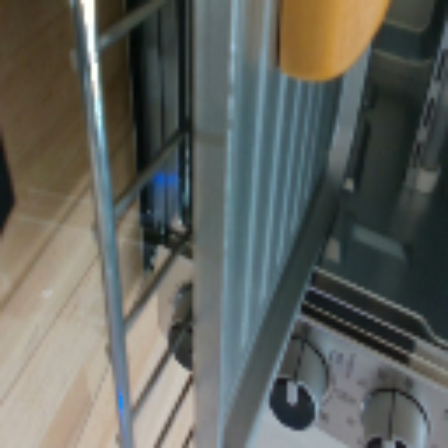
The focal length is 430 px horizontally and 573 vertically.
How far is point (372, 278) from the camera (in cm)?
27.1
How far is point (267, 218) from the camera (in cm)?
18.2
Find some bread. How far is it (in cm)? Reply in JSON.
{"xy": [334, 33], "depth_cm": 13.1}
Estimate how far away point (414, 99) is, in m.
0.369
